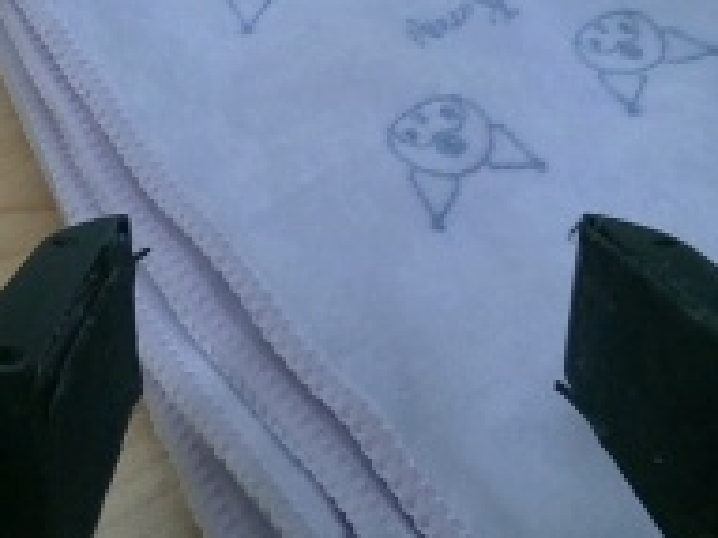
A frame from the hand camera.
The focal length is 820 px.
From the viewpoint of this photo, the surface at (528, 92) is 0.17 m away.
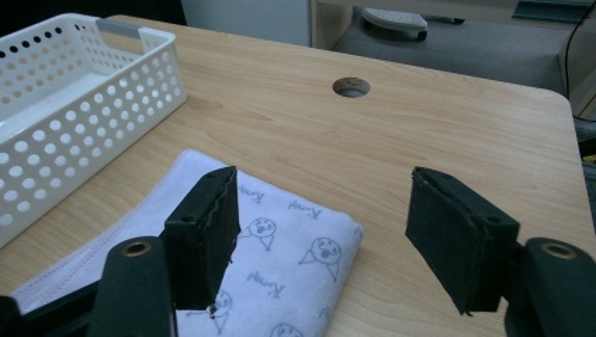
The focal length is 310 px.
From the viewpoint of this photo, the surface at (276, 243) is 0.22 m away.
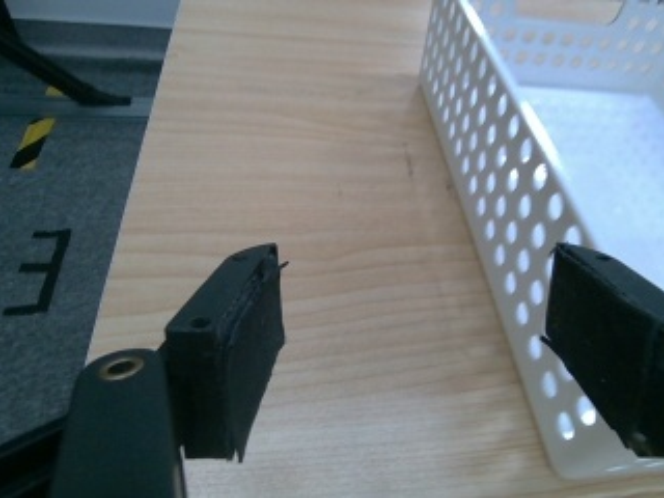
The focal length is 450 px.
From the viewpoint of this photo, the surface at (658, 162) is 0.29 m away.
